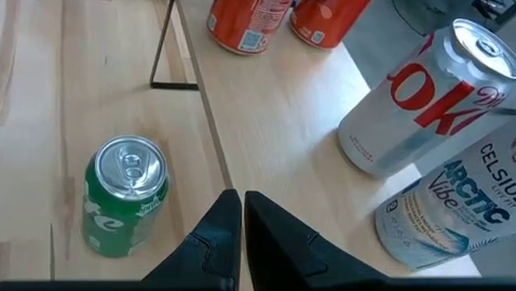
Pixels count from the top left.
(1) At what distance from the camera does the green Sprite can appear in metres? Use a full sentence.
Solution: Relative to the camera, the green Sprite can sits at a depth of 0.252 meters.
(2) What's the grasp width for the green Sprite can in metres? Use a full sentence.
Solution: For the green Sprite can, the width is 0.058 meters.
